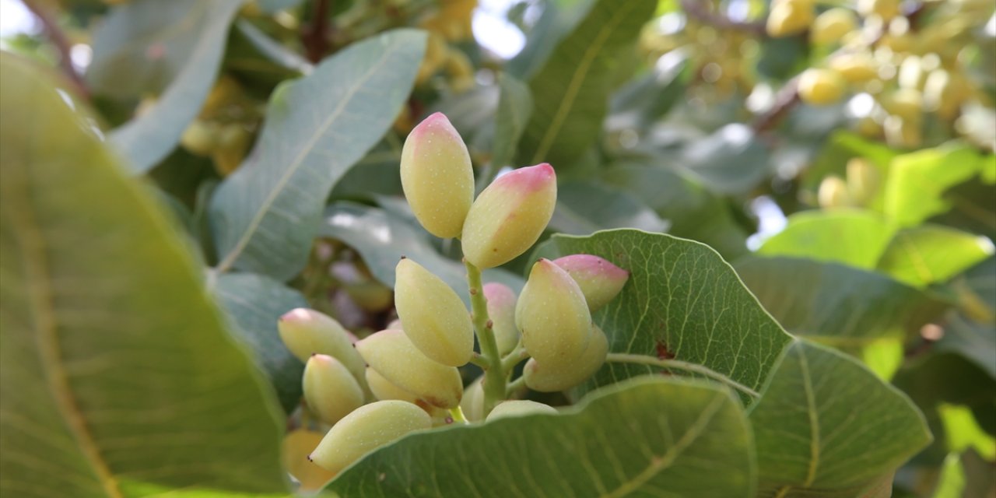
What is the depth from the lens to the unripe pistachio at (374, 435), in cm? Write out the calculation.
Edges: (308, 459), (420, 407)
Physical size parallel to the image plane ≈ 2.1 cm
Size in the image = √((420 - 308)² + (459 - 407)²) = 123 px
Focal length ≈ 1490 px
Distance from the camera = focal length × physical size / size in the image = 1490 × 2.1 / 123 = 25.4 cm
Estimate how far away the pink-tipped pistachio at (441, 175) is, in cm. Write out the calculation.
Edges: (425, 118), (452, 238)
Physical size parallel to the image plane ≈ 2.1 cm
Size in the image = √((452 - 425)² + (238 - 118)²) = 123 px
Distance from the camera = focal length × physical size / size in the image = 1490 × 2.1 / 123 = 25.4 cm
